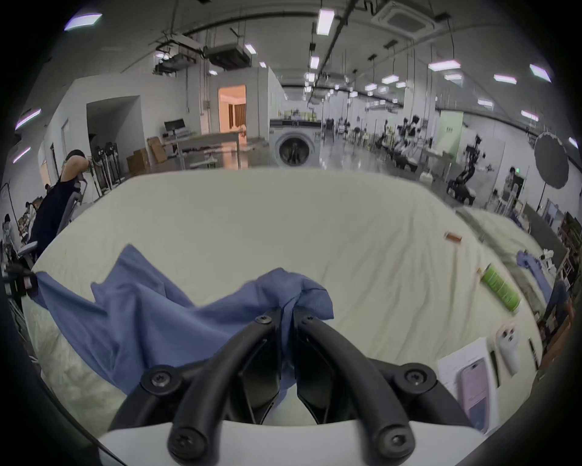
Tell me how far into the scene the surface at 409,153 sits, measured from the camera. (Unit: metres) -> 3.74 meters.
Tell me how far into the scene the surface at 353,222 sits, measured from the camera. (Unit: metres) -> 0.45 meters.
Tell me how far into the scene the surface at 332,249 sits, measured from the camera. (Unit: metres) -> 0.36 meters.
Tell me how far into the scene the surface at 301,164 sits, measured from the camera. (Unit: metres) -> 1.99 meters.
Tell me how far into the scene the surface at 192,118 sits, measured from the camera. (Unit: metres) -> 4.81 meters.
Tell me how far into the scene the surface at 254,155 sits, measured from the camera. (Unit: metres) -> 4.20 meters.
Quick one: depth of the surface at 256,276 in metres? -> 0.30 meters.
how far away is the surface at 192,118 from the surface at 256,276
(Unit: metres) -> 7.19 meters.
